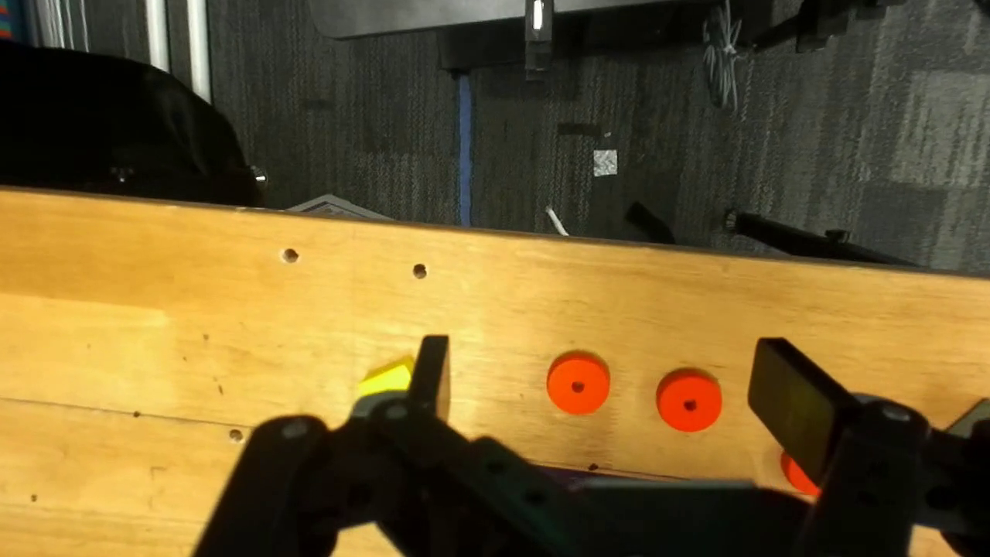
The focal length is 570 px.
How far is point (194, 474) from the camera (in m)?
0.385
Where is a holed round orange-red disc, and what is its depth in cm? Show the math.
Position in the image: (578, 372)
Opposite edges: (547, 383), (609, 383)
Size in pixels = 609 - 547 = 62 px
Physical size ≈ 3.6 cm
Distance from the camera = focal length × physical size / size in pixels = 570 × 3.6 / 62 = 33.1 cm
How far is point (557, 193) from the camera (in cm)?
117.1
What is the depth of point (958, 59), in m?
1.052
